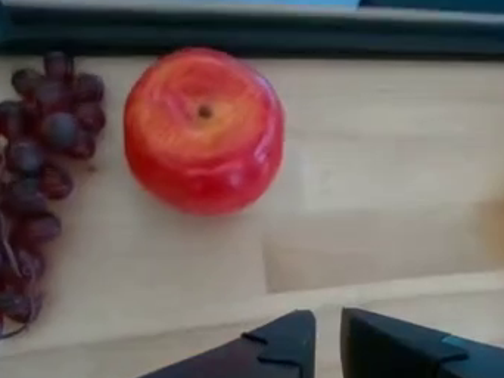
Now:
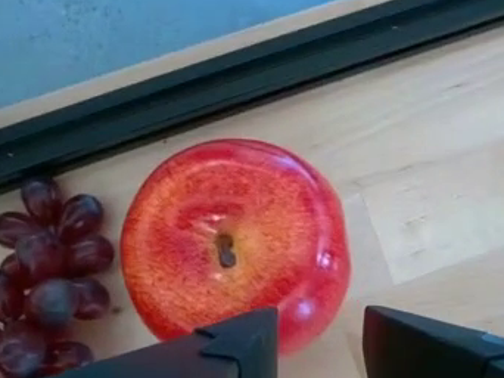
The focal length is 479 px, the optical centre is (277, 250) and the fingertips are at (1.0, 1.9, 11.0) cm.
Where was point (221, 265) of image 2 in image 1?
[195, 126]
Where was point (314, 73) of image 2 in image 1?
[290, 45]
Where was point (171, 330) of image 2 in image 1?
[149, 158]
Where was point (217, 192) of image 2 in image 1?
[206, 79]
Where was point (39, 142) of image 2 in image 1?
[72, 25]
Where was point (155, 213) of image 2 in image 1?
[161, 78]
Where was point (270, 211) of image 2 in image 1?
[237, 104]
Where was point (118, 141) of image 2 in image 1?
[131, 44]
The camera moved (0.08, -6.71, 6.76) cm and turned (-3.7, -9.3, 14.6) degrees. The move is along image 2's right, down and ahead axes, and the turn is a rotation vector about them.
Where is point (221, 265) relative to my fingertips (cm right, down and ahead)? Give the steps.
Same point in image 1: (195, 126)
Lens distortion: small
With the camera's turn undone = (195, 126) rotated by (3.7, 9.3, -14.6) degrees = (240, 110)
Shift in y = 110 − 265 = -155 px
Pixels from centre = 110 − 250 = -140 px
Depth = (focal length × move down − pixels from centre × move ahead) ÷ shift = (479 × (-6.71) − (-140) × 6.76) ÷ (-155) = (-3214.09 − (-946.4)) ÷ (-155) = -2267.69 ÷ (-155) = 14.6 cm
Right of the camera = (x − centre x) × depth ÷ focal length = (221 − 277) × 14.6 ÷ 479 = -1.7 cm
Down from the camera = (y − centre y) × depth ÷ focal length = (265 − 250) × 14.6 ÷ 479 = 0.5 cm
Offset = (right, down, depth) − fingertips = (-1.7, 0.5, 14.6) − (1.0, 1.9, 11.0) = (-2.7, -1.4, 3.6) cm
Between the fingers? no
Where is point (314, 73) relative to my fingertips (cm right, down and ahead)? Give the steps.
Same point in image 1: (290, 45)
Lens distortion: small
With the camera's turn undone = (290, 45) rotated by (3.7, 9.3, -14.6) degrees = (311, -1)
Shift in y = -1 − 73 = -74 px
Pixels from centre = -1 − 250 = -251 px
Depth = (focal length × move down − pixels from centre × move ahead) ÷ shift = (479 × (-6.71) − (-251) × 6.76) ÷ (-74) = (-3214.09 − (-1696.76)) ÷ (-74) = -1517.33 ÷ (-74) = 20.5 cm
Right of the camera = (x − centre x) × depth ÷ focal length = (314 − 277) × 20.5 ÷ 479 = 1.6 cm
Down from the camera = (y − centre y) × depth ÷ focal length = (73 − 250) × 20.5 ÷ 479 = -7.6 cm
Offset = (right, down, depth) − fingertips = (1.6, -7.6, 20.5) − (1.0, 1.9, 11.0) = (0.6, -9.5, 9.5) cm
Between the fingers? no
